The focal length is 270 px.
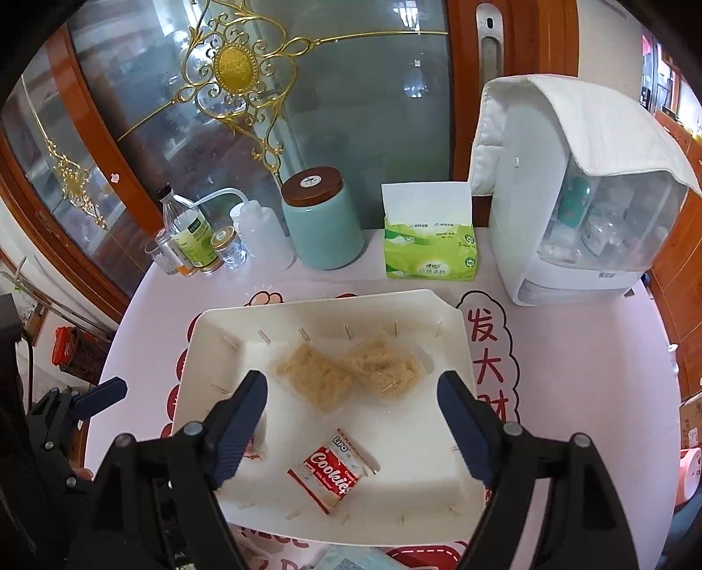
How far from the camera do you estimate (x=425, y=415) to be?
10.79 inches

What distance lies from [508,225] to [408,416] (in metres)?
0.262

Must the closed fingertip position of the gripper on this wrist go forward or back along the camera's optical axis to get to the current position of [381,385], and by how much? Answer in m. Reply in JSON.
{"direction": "forward", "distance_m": 0.143}

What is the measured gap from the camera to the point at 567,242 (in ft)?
0.762

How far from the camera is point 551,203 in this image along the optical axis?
0.179 m

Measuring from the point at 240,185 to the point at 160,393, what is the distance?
0.389 meters

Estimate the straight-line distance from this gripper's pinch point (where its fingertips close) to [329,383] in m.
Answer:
0.177

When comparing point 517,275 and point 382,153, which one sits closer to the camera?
point 517,275

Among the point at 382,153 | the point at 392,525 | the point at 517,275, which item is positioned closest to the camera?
the point at 392,525

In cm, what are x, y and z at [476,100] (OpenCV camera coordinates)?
(16.7, -27.1, 25.5)

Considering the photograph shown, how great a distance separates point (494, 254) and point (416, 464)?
31.3 centimetres

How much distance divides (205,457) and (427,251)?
325 millimetres

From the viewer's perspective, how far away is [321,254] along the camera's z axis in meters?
0.388

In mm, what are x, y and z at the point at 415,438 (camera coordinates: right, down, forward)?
(70, 150, 262)

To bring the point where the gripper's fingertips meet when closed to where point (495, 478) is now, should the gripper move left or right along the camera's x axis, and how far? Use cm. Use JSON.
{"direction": "right", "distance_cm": 4.1}

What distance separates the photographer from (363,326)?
0.318m

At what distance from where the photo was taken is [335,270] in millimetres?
415

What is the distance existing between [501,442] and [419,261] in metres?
0.294

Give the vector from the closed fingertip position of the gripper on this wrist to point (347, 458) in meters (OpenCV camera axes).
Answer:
(-0.006, 0.129, 0.119)

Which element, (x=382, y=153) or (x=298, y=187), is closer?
(x=298, y=187)

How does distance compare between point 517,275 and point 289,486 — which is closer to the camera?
point 289,486

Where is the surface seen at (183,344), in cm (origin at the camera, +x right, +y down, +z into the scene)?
(-28.8, 7.4, 38.9)

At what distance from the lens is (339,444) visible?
10.26 inches

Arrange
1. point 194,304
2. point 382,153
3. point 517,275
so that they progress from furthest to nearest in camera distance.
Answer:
point 194,304, point 382,153, point 517,275

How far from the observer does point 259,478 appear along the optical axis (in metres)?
0.258

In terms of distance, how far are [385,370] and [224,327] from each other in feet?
0.708

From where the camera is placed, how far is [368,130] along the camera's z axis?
336 mm
